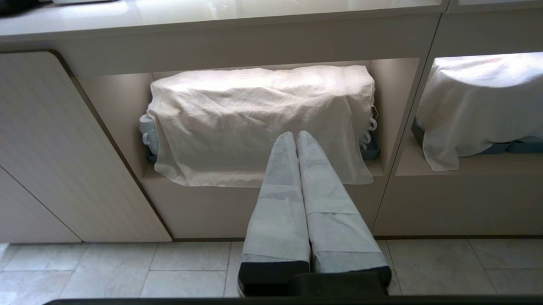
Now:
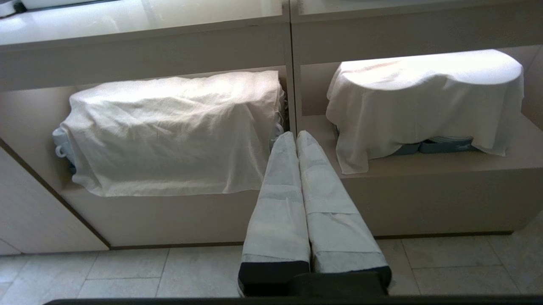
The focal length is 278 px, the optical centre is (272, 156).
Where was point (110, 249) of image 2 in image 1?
[172, 240]
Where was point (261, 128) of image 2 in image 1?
[356, 122]
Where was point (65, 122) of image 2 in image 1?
[151, 109]
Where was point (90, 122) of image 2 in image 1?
[177, 110]
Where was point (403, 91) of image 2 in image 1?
[510, 88]
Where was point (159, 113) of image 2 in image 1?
[248, 103]
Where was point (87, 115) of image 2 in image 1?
[173, 103]
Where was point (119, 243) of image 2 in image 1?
[182, 235]
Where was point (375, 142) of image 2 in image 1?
[468, 140]
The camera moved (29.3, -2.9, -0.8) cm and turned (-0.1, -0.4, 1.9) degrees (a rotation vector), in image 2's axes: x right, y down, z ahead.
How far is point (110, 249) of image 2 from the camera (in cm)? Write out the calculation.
Same point in image 1: (172, 240)
Lens distortion: small
Without the rotation = (172, 240) rotated by (0.1, 0.4, -1.9) degrees = (177, 242)
Parallax in x = 177 − 110 = 67 px
Pixels from centre = 177 − 272 = -95 px
Depth = (focal length × move right − pixels from centre × move ahead) ÷ parallax = (278 × 29.3 − (-95) × (-0.8)) ÷ 67 = (8145.4 − 76) ÷ 67 = 8069.4 ÷ 67 = 120.4 cm
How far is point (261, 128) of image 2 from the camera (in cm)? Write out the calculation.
Same point in image 1: (356, 122)
Lens distortion: small
Without the rotation = (356, 122) rotated by (0.1, 0.4, -1.9) degrees = (357, 119)
Parallax in x = 357 − 261 = 96 px
Pixels from centre = 357 − 272 = 85 px
Depth = (focal length × move right − pixels from centre × move ahead) ÷ parallax = (278 × 29.3 − 85 × (-0.8)) ÷ 96 = (8145.4 − (-68)) ÷ 96 = 8213.4 ÷ 96 = 85.6 cm
